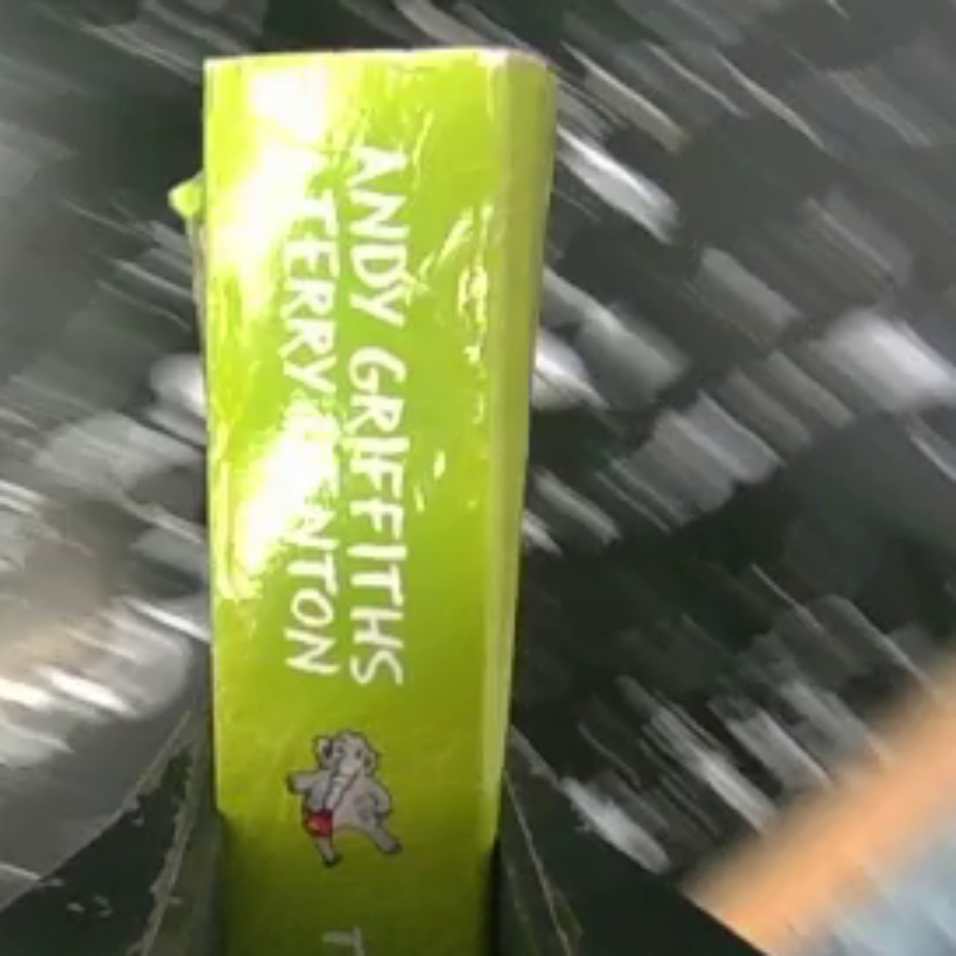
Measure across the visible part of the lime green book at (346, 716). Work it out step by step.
True size ≈ 2.3 cm
Endpoints: (215, 716), (506, 716)
Apparent size = 506 - 215 = 291 px
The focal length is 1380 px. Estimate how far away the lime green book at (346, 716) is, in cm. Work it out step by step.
Depth = focal length × true size / apparent size = 1380 × 2.3 / 291 = 10.9 cm
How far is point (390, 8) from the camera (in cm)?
30.9
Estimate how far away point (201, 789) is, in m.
0.115
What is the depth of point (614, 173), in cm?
33.7
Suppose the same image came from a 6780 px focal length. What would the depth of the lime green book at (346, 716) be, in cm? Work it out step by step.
Depth = focal length × true size / apparent size = 6780 × 2.3 / 291 = 53.6 cm
